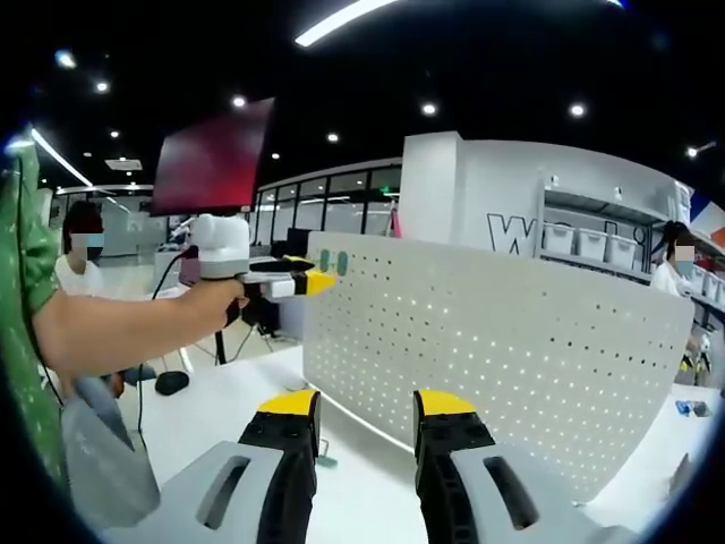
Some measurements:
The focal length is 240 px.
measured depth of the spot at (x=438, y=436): 6 cm.
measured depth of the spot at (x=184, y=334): 21 cm.
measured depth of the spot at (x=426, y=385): 34 cm.
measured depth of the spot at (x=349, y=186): 430 cm.
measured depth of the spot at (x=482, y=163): 239 cm.
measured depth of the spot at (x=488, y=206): 240 cm.
